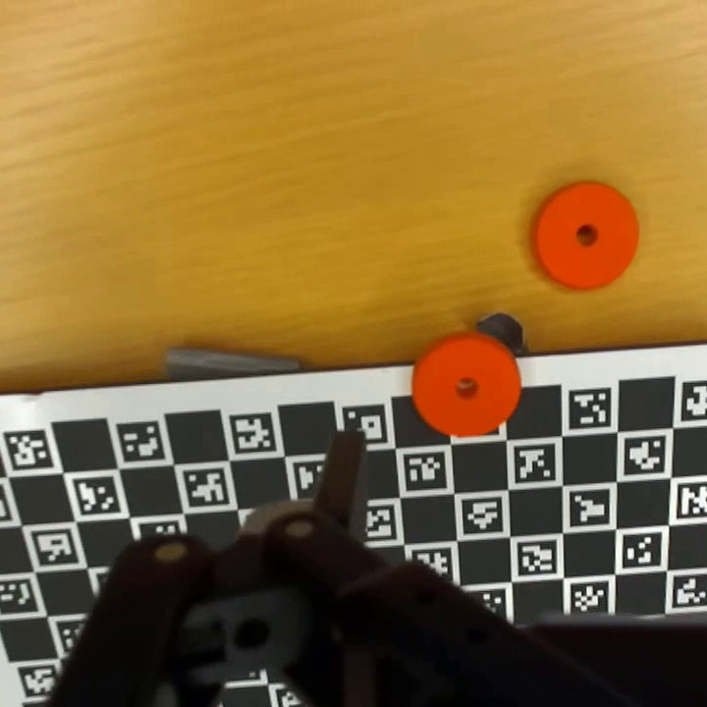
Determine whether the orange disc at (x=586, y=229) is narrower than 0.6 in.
nope
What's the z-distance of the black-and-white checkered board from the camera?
It's 10.6 in away.
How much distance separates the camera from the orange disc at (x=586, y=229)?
10.0 in or so.
